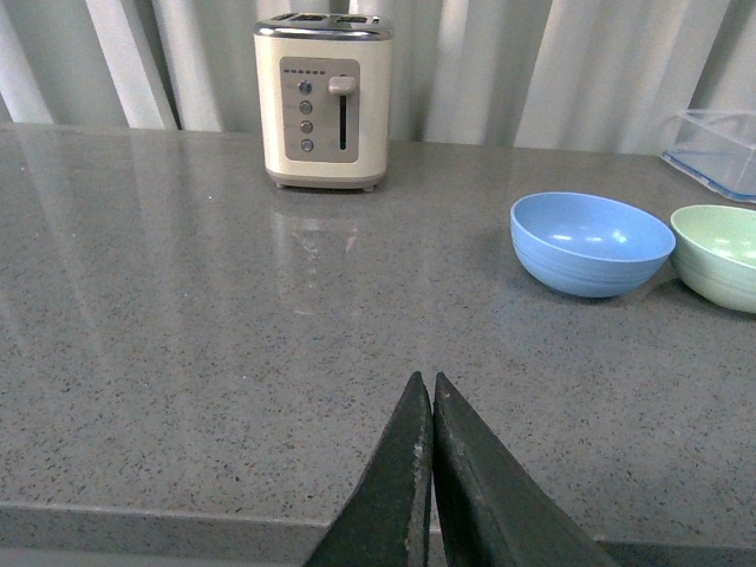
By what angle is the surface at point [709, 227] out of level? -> Approx. 64 degrees
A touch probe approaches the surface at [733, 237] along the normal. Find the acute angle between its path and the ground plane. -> Approx. 26 degrees
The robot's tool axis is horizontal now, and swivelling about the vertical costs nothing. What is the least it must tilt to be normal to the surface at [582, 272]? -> Approx. 17 degrees
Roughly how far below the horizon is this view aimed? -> Approx. 32 degrees
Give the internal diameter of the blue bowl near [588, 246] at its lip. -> Approx. 12.8 cm
